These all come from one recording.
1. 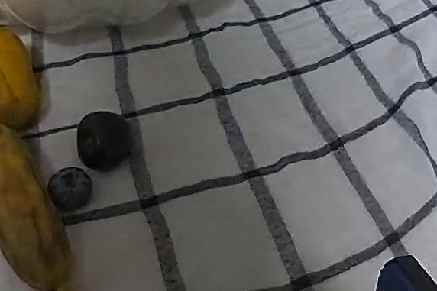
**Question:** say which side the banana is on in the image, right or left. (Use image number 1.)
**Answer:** left

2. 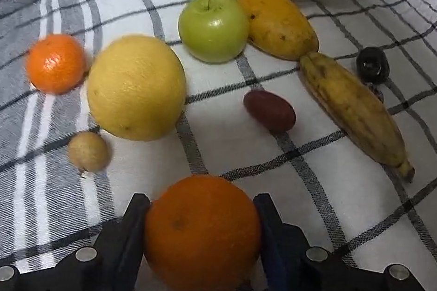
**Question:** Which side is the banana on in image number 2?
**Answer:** right

